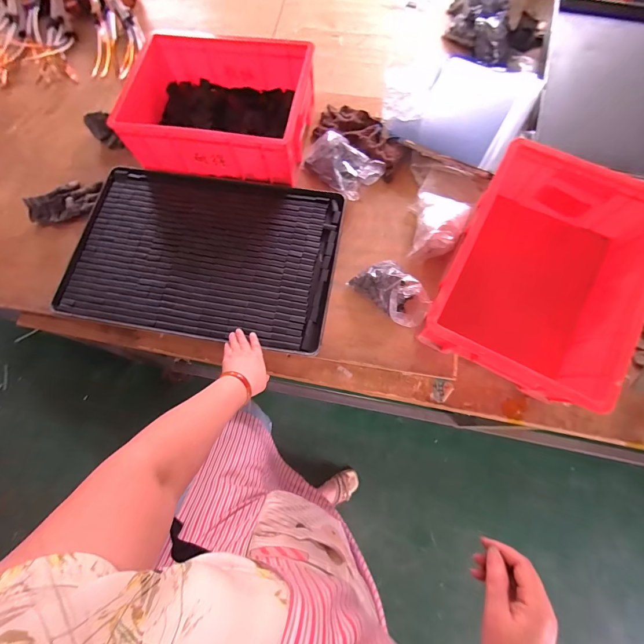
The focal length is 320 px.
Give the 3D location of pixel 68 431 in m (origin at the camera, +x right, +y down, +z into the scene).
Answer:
(-1.105, 0.475, 1.412)

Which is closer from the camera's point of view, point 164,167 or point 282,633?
point 282,633

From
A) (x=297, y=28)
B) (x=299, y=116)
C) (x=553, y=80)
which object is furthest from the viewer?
(x=297, y=28)

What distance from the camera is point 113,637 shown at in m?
0.172

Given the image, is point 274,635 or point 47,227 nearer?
point 274,635

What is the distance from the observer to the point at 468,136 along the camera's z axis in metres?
0.739

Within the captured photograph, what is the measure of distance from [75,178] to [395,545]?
1558 millimetres

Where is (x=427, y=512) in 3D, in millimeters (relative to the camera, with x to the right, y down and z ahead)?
(401, 727, 1237)

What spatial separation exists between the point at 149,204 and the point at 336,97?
0.563 meters

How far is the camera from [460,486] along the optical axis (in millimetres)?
1239

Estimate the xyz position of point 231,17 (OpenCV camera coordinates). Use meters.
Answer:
(-0.287, -0.967, 1.029)

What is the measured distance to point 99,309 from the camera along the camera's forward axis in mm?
697

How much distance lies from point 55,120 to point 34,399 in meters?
1.185

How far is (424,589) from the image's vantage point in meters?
1.168

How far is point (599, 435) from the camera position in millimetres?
616

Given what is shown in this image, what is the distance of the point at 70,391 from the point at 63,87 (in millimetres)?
1132

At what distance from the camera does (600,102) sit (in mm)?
842

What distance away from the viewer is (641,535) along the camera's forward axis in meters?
1.182

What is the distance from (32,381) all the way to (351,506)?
148.3 centimetres

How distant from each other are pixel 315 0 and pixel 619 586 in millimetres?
2238

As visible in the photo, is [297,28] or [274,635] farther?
[297,28]

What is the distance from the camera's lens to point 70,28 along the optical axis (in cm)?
100.6

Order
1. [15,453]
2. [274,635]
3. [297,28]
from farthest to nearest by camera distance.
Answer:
[15,453]
[297,28]
[274,635]
